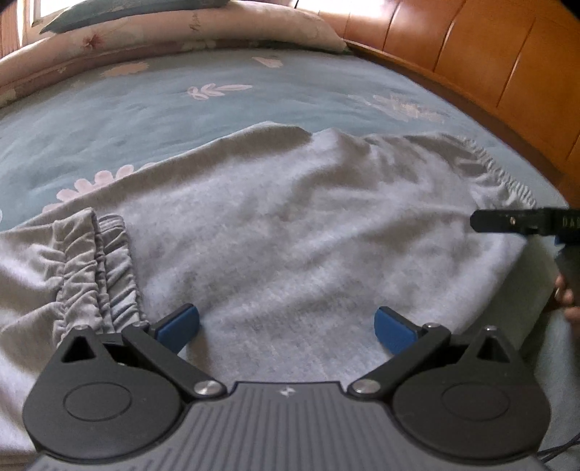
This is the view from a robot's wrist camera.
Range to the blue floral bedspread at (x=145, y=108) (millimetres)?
~326 millimetres
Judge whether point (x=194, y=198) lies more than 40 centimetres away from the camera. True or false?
false
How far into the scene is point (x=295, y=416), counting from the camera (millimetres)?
~50 millimetres
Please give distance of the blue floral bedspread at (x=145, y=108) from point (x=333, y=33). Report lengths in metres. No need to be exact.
~0.85 metres
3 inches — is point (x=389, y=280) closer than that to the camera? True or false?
false
